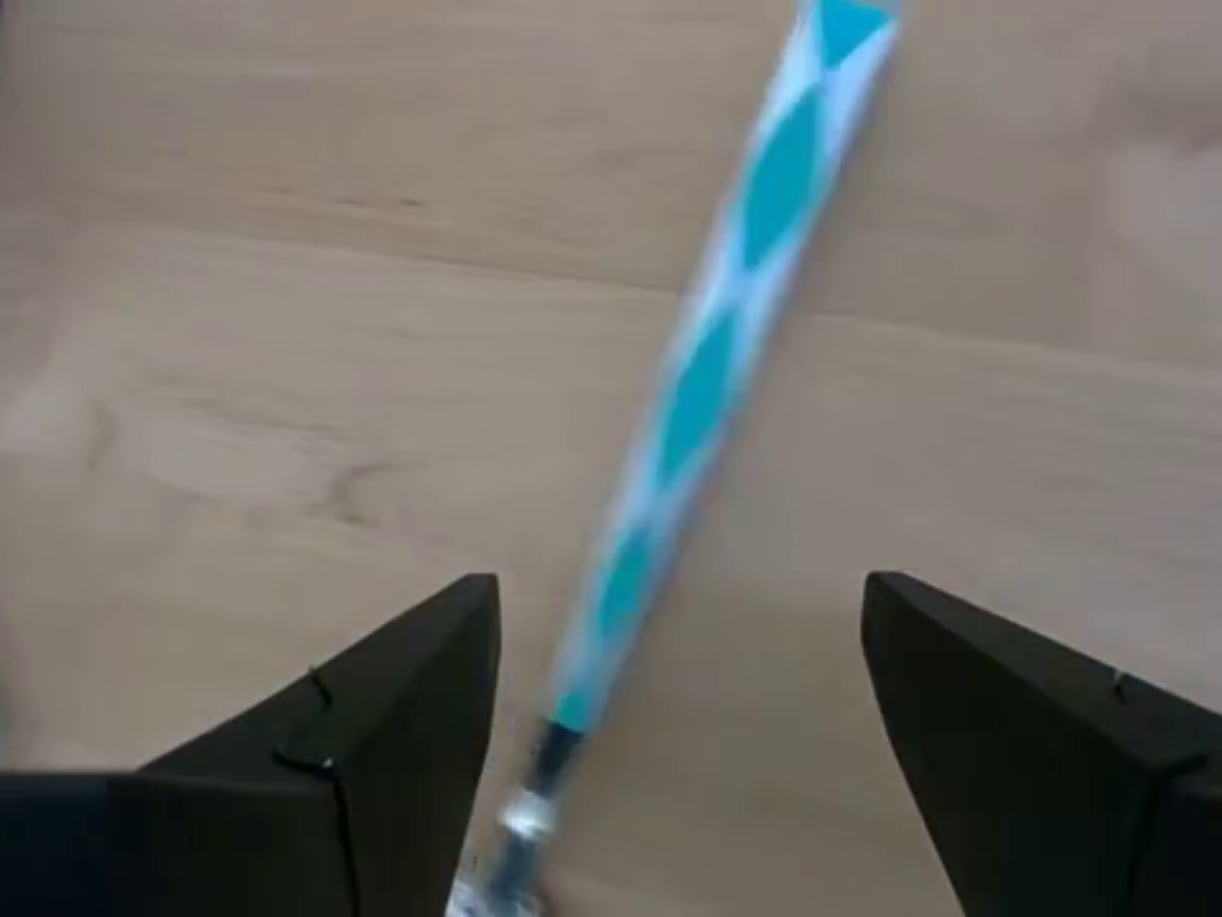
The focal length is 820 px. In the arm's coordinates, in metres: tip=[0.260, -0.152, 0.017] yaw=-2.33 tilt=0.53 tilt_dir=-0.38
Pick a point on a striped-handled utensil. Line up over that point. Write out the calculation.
Striped-handled utensil: pixel (703, 406)
Going straight down, the gripper lands at: (694, 597)
Offset right in the image ≈ 0.001 m
Offset up in the image ≈ 0.029 m
Image right, in the arm's axes = (cos(yaw), sin(yaw)) = (cos(-2.33), sin(-2.33)) = (-0.688, -0.725)
Image up, in the arm's axes = (-sin(yaw), cos(yaw)) = (0.725, -0.688)
Move = offset right × image right + offset up × image up = 0.001 × (-0.688, -0.725) + 0.029 × (0.725, -0.688) = (0.020, -0.021) m
Target = tip + move = (0.260, -0.152) + (0.020, -0.021) = (0.280, -0.173) m
Length of the move = √(0.020² + (-0.021)²) = 0.029 m
Lined up before the move (within 0.02 m)? 0.029 ≥ 0.02, so no
